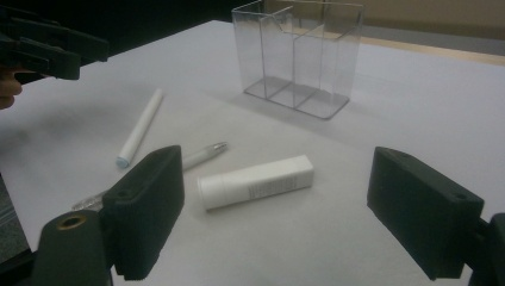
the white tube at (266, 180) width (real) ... 2.3 cm.
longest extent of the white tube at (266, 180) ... 8.5 cm.
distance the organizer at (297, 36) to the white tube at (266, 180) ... 14.4 cm.
